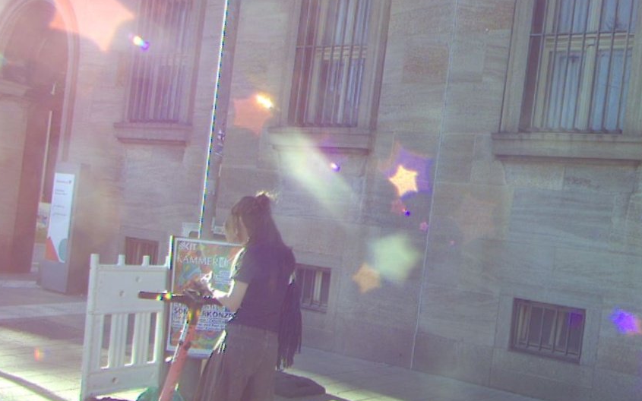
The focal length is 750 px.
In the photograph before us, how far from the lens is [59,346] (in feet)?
28.3

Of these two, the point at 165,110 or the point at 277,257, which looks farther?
the point at 165,110

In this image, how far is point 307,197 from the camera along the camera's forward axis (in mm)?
9641

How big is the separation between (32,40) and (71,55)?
2.42 m

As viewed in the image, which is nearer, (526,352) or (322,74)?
(526,352)

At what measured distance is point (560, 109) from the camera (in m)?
7.72

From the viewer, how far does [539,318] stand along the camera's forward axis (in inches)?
296

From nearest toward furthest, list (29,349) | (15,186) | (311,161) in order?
(29,349), (311,161), (15,186)

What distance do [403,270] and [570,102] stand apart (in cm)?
258

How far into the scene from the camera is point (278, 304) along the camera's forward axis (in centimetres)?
406

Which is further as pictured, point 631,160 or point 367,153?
point 367,153

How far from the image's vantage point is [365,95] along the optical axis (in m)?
9.11

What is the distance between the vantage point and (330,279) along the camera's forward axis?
30.8 ft

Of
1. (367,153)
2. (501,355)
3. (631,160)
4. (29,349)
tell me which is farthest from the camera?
(367,153)

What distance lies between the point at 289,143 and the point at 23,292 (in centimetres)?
544

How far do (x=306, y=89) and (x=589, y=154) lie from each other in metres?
4.27

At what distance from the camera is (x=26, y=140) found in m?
16.1

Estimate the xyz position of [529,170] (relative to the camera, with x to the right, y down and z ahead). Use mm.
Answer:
(2138, -313, 7523)

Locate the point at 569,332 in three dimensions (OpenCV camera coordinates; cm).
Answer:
(250, 127, 722)

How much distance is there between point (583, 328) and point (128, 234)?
7420 mm

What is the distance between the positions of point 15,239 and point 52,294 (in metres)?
3.83

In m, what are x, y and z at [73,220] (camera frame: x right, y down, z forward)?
(-3.61, 0.32, 12.34)

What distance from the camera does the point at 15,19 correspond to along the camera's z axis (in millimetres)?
15060
